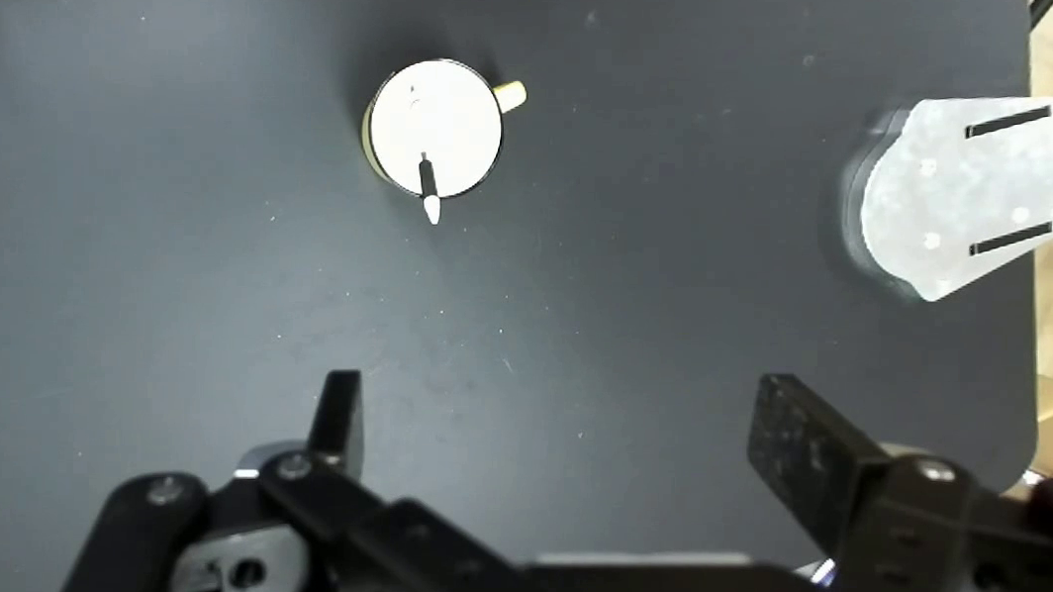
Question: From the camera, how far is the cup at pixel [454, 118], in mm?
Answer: 503 millimetres.

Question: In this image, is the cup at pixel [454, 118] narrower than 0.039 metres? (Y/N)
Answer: N

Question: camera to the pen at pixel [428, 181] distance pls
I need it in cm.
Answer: Depth: 50.0 centimetres.

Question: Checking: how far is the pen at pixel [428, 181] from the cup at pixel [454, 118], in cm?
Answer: Roughly 4.8 centimetres.

